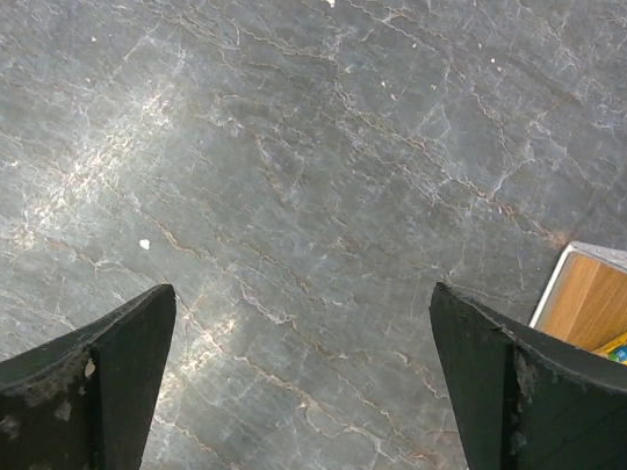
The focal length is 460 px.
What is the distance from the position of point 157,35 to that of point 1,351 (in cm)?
23.8

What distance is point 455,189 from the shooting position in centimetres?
31.7

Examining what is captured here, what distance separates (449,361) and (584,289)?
23.8cm

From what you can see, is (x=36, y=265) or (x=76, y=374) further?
(x=36, y=265)

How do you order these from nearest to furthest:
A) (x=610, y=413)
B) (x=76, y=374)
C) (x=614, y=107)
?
(x=610, y=413) < (x=76, y=374) < (x=614, y=107)

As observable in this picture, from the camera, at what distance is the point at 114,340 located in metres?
0.102

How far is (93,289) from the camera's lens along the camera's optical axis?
1.002ft

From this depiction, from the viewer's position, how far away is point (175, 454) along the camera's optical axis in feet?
1.047

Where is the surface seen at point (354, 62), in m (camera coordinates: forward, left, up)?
(0.305, -0.028, 0.116)

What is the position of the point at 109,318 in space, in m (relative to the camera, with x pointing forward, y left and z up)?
(0.115, 0.052, -0.021)

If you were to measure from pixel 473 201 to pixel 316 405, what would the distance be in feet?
0.599

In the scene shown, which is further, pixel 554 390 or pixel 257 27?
pixel 257 27

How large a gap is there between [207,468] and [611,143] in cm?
37.1

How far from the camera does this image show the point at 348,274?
317mm

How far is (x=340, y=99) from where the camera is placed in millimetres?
307

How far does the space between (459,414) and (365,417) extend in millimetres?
217

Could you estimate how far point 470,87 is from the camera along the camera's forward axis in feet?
1.025

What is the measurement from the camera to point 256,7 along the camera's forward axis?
0.977 feet

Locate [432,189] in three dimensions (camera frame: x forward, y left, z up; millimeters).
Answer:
(316, -82, 31)

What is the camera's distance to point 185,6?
0.966ft

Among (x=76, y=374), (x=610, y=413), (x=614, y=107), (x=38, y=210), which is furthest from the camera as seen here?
(x=614, y=107)

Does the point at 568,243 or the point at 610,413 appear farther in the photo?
the point at 568,243

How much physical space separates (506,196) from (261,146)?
0.573 feet
